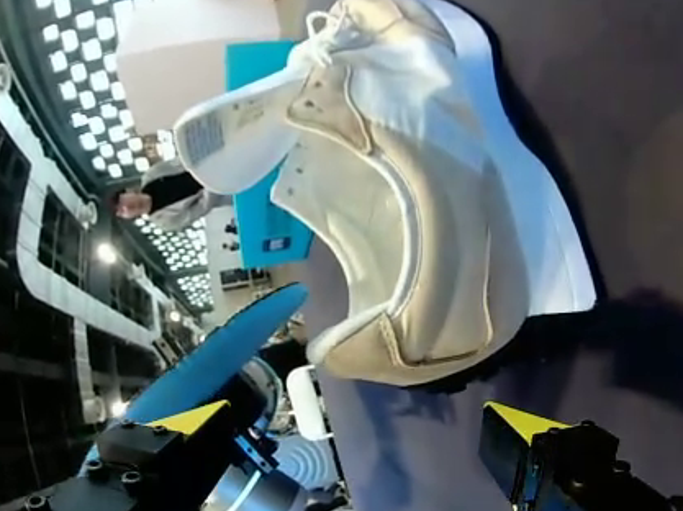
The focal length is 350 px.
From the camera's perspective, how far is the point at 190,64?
14.097 feet

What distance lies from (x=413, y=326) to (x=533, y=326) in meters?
0.099

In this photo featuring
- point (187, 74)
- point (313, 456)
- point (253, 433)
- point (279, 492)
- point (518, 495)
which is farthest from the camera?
point (187, 74)

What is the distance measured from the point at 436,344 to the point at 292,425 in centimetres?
328.9

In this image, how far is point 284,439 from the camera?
9.263 ft

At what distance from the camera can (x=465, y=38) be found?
0.505ft

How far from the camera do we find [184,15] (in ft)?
12.701

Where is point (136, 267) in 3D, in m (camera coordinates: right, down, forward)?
(-4.781, 0.198, 7.035)

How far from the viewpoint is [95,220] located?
20.643 ft

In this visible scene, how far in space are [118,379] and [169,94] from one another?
5.724 metres

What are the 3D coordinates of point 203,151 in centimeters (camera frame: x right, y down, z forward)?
(-7.1, -5.4, 16.2)

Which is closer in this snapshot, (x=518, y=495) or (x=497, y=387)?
(x=518, y=495)

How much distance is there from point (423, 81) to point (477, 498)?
307 mm

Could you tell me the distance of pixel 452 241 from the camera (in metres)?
0.112

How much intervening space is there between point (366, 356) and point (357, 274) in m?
0.070

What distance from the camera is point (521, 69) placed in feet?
0.474

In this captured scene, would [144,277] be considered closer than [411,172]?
No

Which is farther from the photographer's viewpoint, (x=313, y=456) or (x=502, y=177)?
(x=313, y=456)

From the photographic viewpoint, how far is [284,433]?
2.926 meters

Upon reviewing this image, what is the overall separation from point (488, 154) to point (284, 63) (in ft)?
1.649

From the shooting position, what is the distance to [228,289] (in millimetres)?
7190

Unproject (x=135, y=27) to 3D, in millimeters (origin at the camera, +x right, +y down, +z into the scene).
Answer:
(-3160, -3543, 3684)

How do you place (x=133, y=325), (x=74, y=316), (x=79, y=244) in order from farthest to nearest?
(x=133, y=325) → (x=79, y=244) → (x=74, y=316)
